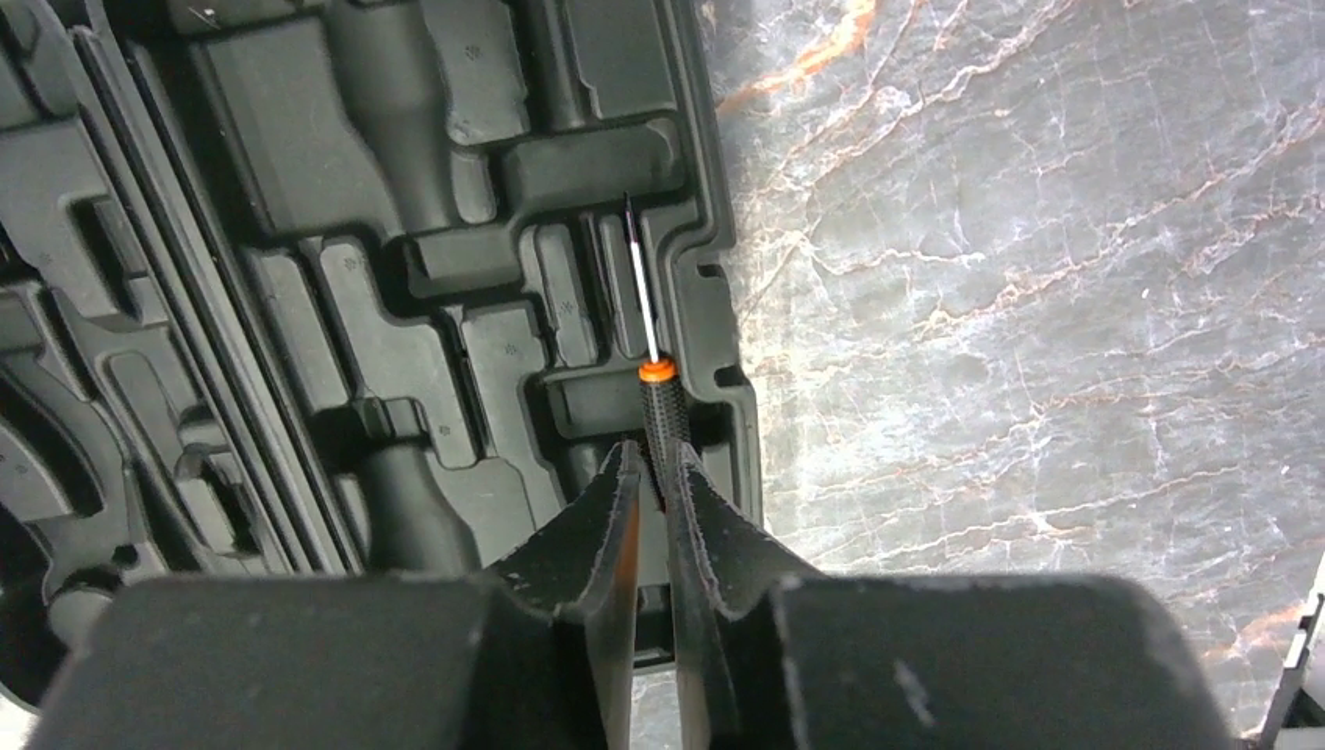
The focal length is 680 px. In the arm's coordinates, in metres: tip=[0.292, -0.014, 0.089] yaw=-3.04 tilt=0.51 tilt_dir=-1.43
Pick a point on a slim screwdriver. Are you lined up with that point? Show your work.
Slim screwdriver: at (660, 400)
Spot straight below the gripper: (660, 370)
Offset right in the picture: about 0.000 m
Offset up in the picture: about -0.009 m
Picture right, in the arm's axes = (cos(yaw), sin(yaw)) = (cos(-3.04), sin(-3.04)) = (-0.995, -0.101)
Picture up, in the arm's axes = (-sin(yaw), cos(yaw)) = (0.101, -0.995)
Move = offset right * picture right + offset up * picture up = 0.000 * (-0.995, -0.101) + (-0.009) * (0.101, -0.995) = (-0.001, 0.009) m
Target = tip + move = (0.292, -0.014) + (-0.001, 0.009) = (0.291, -0.005) m
Length of the move = sqrt((-0.001)^2 + 0.009^2) = 0.009 m
Lined up (within 0.02 m)? 0.009 < 0.02, so yes
